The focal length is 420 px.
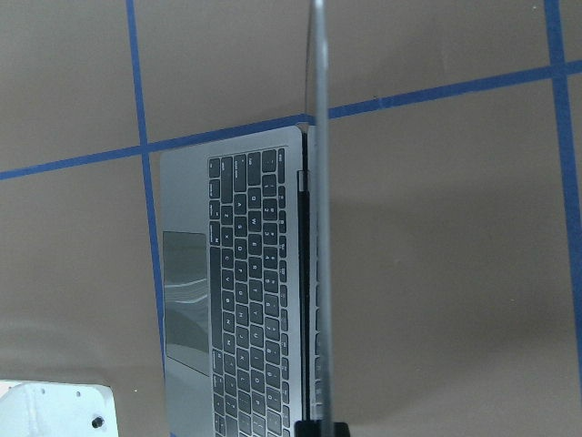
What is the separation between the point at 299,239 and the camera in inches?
11.56

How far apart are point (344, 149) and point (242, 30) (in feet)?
0.532

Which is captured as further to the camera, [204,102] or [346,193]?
[204,102]

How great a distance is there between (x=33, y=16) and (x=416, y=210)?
0.522m

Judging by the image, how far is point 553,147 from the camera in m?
0.330

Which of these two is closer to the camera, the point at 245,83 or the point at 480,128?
the point at 480,128

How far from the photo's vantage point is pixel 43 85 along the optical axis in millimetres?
522

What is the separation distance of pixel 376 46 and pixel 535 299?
0.825ft

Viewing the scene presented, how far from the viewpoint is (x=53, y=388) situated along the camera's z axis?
0.523m

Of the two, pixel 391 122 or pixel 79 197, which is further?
pixel 79 197

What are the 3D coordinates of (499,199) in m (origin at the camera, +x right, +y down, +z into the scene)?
(0.170, -0.017, 0.344)

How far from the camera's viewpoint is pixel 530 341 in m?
0.339

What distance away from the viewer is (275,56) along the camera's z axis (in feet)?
1.345

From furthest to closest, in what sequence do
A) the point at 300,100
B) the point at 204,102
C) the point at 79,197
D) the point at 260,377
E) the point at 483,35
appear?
the point at 79,197
the point at 204,102
the point at 300,100
the point at 483,35
the point at 260,377

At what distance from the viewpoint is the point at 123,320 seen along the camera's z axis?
491 mm

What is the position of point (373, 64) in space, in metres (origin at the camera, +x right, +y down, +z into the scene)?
(0.074, -0.139, 0.377)

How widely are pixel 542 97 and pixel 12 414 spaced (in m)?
0.686

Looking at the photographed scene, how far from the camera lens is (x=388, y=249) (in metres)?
0.374

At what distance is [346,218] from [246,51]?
19.5cm

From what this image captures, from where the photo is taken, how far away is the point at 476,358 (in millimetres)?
353

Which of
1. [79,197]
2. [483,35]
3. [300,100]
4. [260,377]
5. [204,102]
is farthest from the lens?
[79,197]

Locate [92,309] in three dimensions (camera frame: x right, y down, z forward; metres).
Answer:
(-0.239, 0.108, 0.507)

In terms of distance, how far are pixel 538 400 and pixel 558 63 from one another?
267 millimetres
